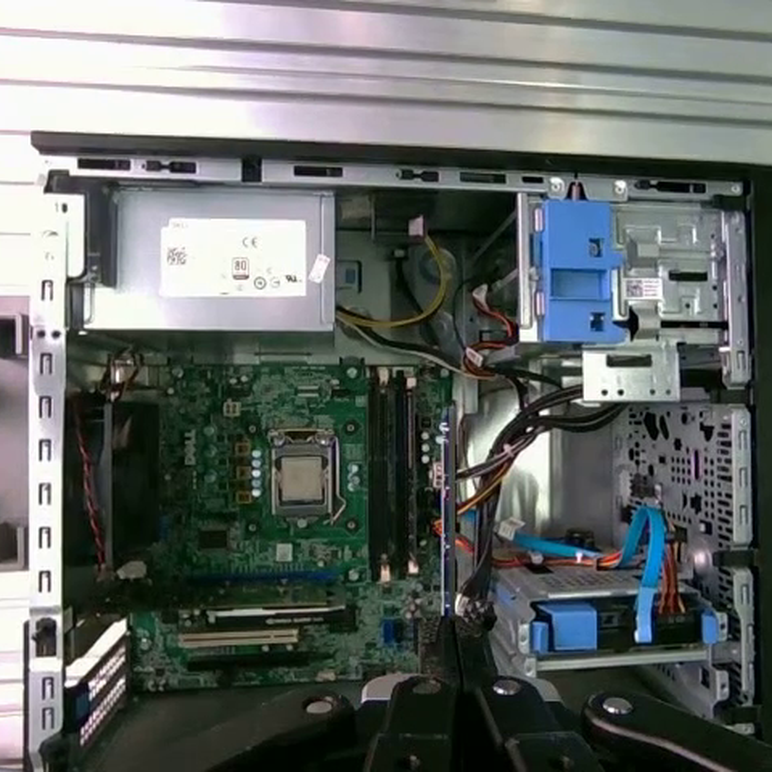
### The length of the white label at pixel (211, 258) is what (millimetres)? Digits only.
79

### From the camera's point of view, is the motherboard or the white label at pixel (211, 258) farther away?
motherboard

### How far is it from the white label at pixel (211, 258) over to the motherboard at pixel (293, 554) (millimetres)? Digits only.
242

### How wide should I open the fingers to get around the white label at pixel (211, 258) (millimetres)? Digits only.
43

